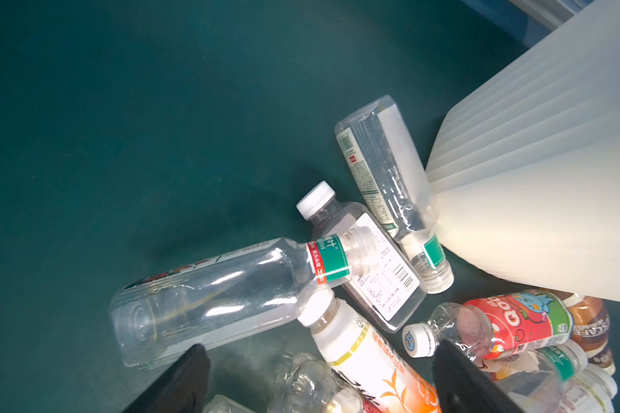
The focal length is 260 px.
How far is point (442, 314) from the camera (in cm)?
28.7
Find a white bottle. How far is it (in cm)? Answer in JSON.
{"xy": [356, 351], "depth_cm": 22.7}
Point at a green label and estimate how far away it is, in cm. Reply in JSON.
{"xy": [433, 248], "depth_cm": 27.9}
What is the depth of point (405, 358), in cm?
30.2
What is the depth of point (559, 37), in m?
0.220
